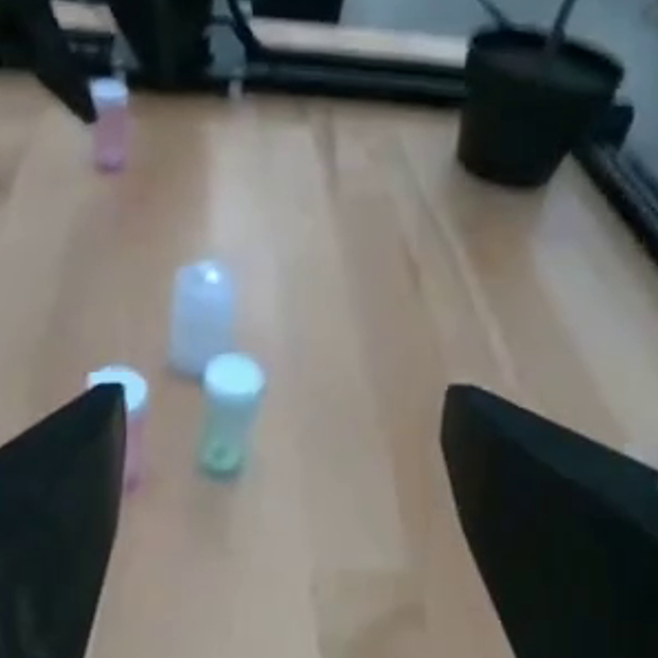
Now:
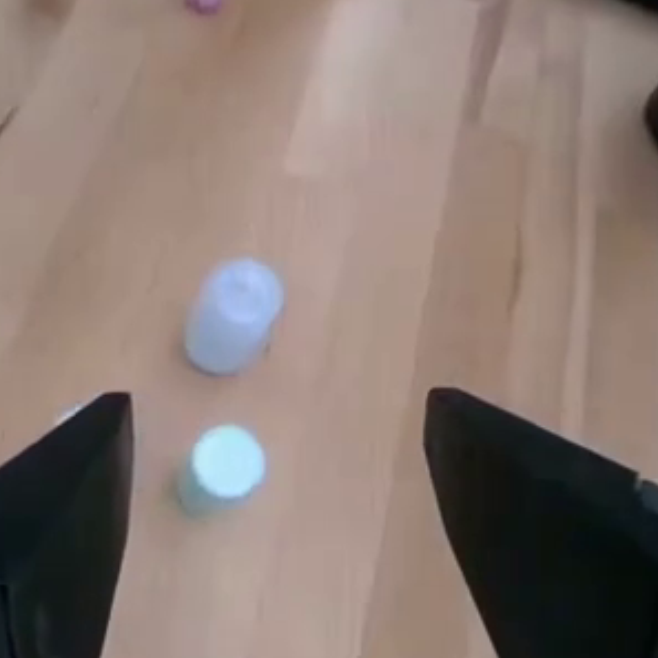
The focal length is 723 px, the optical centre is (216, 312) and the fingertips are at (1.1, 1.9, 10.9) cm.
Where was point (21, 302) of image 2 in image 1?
[25, 371]
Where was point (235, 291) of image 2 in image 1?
[198, 282]
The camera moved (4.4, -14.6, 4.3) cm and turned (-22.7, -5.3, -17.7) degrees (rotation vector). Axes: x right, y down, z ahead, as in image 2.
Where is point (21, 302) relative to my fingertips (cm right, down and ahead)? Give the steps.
In image 1: (25, 371)
Lens distortion: small
Corrected for the turn = (25, 371) rotated by (22.7, 5.3, 17.7) degrees = (122, 28)
Parallax in y = 28 − 302 = -274 px
Pixels from centre = 28 − 312 = -284 px
Depth = (focal length × move down − pixels from centre × move ahead) / parallax = (723 × (-14.6) − (-284) × 4.3) / (-274) = (-10555.8 − (-1221.2)) / (-274) = -9334.6 / (-274) = 34.1 cm
Right of the camera = (x − centre x) × depth / focal length = (21 − 216) × 34.1 / 723 = -9.2 cm
Down from the camera = (y − centre y) × depth / focal length = (302 − 312) × 34.1 / 723 = -0.5 cm
Offset = (right, down, depth) − fingertips = (-9.2, -0.5, 34.1) − (1.1, 1.9, 10.9) = (-10.3, -2.4, 23.2) cm
Between the fingers? no
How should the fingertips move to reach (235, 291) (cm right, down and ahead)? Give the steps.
In image 1: (198, 282)
Lens distortion: small
Corrected for the turn = (198, 282) rotated by (22.7, 5.3, 17.7) degrees = (325, -16)
Parallax in y = -16 − 291 = -307 px
Pixels from centre = -16 − 312 = -328 px
Depth = (focal length × move down − pixels from centre × move ahead) / parallax = (723 × (-14.6) − (-328) × 4.3) / (-307) = (-10555.8 − (-1410.4)) / (-307) = -9145.4 / (-307) = 29.8 cm
Right of the camera = (x − centre x) × depth / focal length = (235 − 216) × 29.8 / 723 = 0.8 cm
Down from the camera = (y − centre y) × depth / focal length = (291 − 312) × 29.8 / 723 = -0.9 cm
Offset = (right, down, depth) − fingertips = (0.8, -0.9, 29.8) − (1.1, 1.9, 10.9) = (-0.3, -2.8, 18.9) cm
Between the fingers? no
